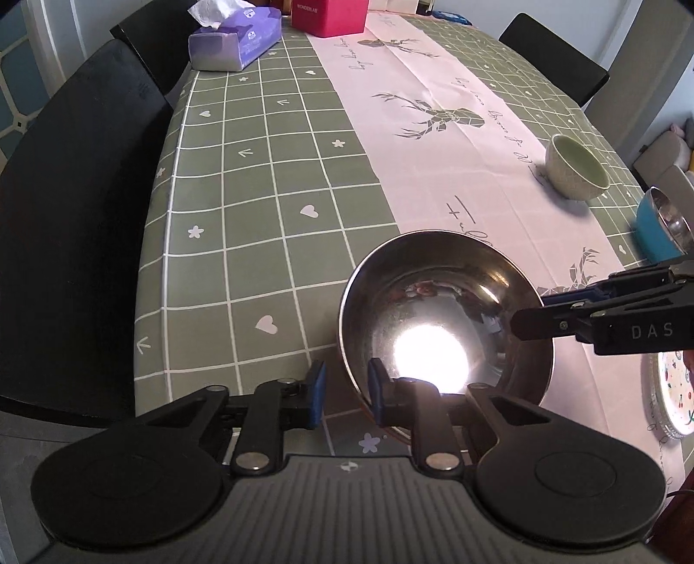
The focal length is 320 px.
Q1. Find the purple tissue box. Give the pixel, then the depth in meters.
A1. 237,41, 0.351 metres

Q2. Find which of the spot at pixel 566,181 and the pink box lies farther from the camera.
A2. the pink box

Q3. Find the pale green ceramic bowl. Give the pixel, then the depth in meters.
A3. 577,174, 0.291 metres

